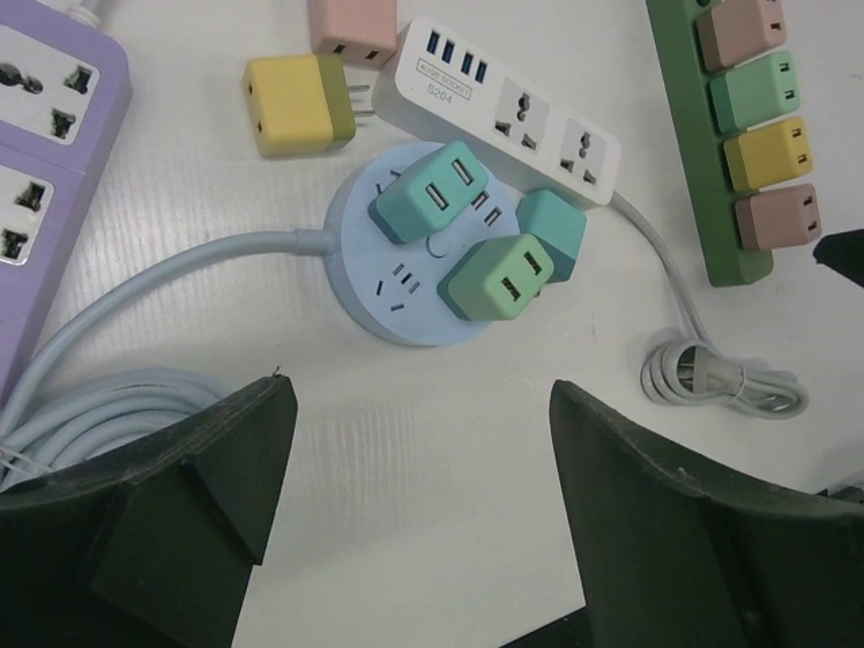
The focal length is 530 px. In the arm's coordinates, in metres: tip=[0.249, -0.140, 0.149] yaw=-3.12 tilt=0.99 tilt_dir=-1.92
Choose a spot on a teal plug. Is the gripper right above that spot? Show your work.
Teal plug: pixel (436, 189)
Where the gripper would land: (301, 361)
Error right in the picture ≈ 0.039 m
Error up in the picture ≈ 0.076 m
Picture right, in the arm's axes = (cos(yaw), sin(yaw)) = (cos(-3.12), sin(-3.12)) = (-1.000, -0.022)
Picture up, in the arm's axes = (-sin(yaw), cos(yaw)) = (0.022, -1.000)
Move = error right · picture right + error up · picture up = 0.039 · (-1.000, -0.022) + 0.076 · (0.022, -1.000) = (-0.037, -0.077) m
Goal = tip + move = (0.249, -0.140) + (-0.037, -0.077) = (0.212, -0.217) m
Length of the move = √((-0.037)² + (-0.077)²) = 0.085 m
Lined up (within 0.02 m)? 0.085 ≥ 0.02, so no
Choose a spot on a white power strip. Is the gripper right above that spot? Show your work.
White power strip: pixel (442, 88)
Where the gripper would land: (301, 361)
Error right in the picture ≈ 0.065 m
Error up in the picture ≈ 0.144 m
Picture right, in the arm's axes = (cos(yaw), sin(yaw)) = (cos(-3.12), sin(-3.12)) = (-1.000, -0.022)
Picture up, in the arm's axes = (-sin(yaw), cos(yaw)) = (0.022, -1.000)
Move = error right · picture right + error up · picture up = 0.065 · (-1.000, -0.022) + 0.144 · (0.022, -1.000) = (-0.062, -0.145) m
Goal = tip + move = (0.249, -0.140) + (-0.062, -0.145) = (0.187, -0.285) m
Length of the move = √((-0.062)² + (-0.145)²) = 0.158 m
Lined up (within 0.02 m)? 0.158 ≥ 0.02, so no
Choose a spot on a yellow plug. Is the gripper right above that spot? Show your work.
Yellow plug: pixel (766, 155)
Where the gripper would land: (301, 361)
Error right in the picture ≈ 0.305 m
Error up in the picture ≈ 0.138 m
Picture right, in the arm's axes = (cos(yaw), sin(yaw)) = (cos(-3.12), sin(-3.12)) = (-1.000, -0.022)
Picture up, in the arm's axes = (-sin(yaw), cos(yaw)) = (0.022, -1.000)
Move = error right · picture right + error up · picture up = 0.305 · (-1.000, -0.022) + 0.138 · (0.022, -1.000) = (-0.302, -0.145) m
Goal = tip + move = (0.249, -0.140) + (-0.302, -0.145) = (-0.053, -0.285) m
Length of the move = √((-0.302)² + (-0.145)²) = 0.335 m
Lined up (within 0.02 m)? 0.335 ≥ 0.02, so no
